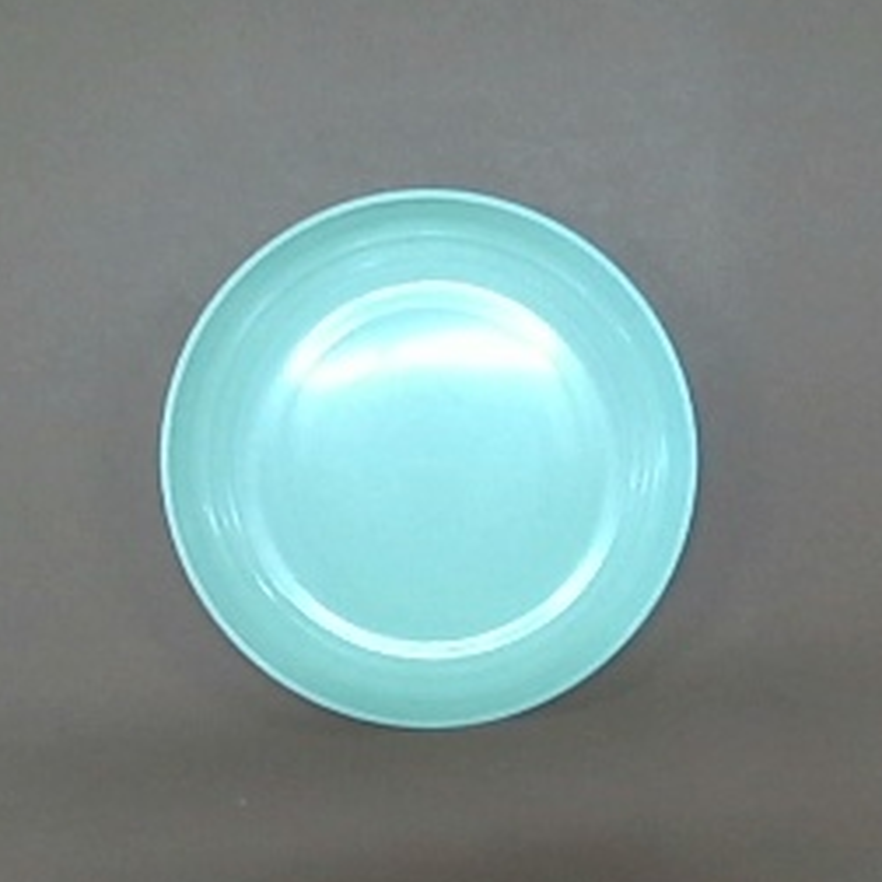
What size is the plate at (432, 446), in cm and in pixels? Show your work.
Real span ≈ 19.8 cm
Edge pixels: (428, 190), (428, 726)
Span in the image = 726 - 190 = 536 px
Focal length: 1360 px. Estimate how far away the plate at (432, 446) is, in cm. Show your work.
Distance = focal length * real span / span in the image = 1360 * 19.8 / 536 = 50.2 cm
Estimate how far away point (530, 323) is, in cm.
51.3
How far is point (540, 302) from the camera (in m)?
0.509
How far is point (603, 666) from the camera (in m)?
0.536
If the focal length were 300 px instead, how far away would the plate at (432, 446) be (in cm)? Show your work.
Distance = focal length * real span / span in the image = 300 * 19.8 / 536 = 11.1 cm
